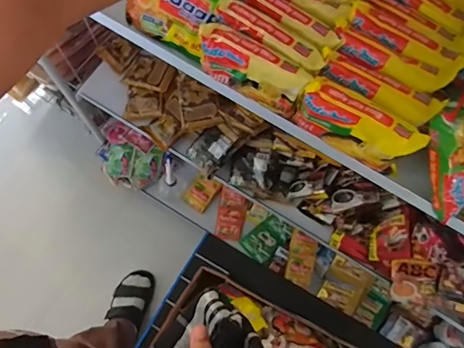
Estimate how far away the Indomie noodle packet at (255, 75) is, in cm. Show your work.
Edge pixels: (198, 33), (302, 90)
Physical size: about 13.2 cm
Apparent size = sqrt((302 - 198)^2 + (90 - 33)^2) = 119 px
Focal length: about 420 px
Depth = focal length * physical size / apparent size = 420 * 13.2 / 119 = 46.6 cm
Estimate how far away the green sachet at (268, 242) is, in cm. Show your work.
Edge pixels: (282, 220), (249, 256)
Physical size: about 14.3 cm
Apparent size = sqrt((282 - 249)^2 + (256 - 220)^2) = 49 px
Depth = focal length * physical size / apparent size = 420 * 14.3 / 49 = 122.6 cm
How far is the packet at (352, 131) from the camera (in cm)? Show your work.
Edge pixels: (304, 87), (416, 152)
Physical size: about 13.8 cm
Apparent size = sqrt((416 - 304)^2 + (152 - 87)^2) = 129 px
Depth = focal length * physical size / apparent size = 420 * 13.8 / 129 = 44.9 cm
